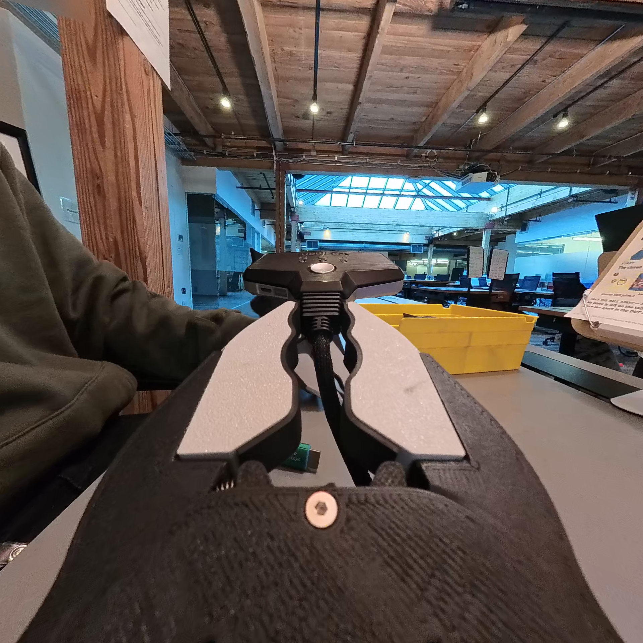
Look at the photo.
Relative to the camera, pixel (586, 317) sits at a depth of 40.1cm.
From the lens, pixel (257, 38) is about 268.7cm away.
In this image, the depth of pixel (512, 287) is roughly 353.5cm.
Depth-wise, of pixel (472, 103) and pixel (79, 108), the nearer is pixel (79, 108).
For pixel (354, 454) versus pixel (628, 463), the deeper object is pixel (628, 463).
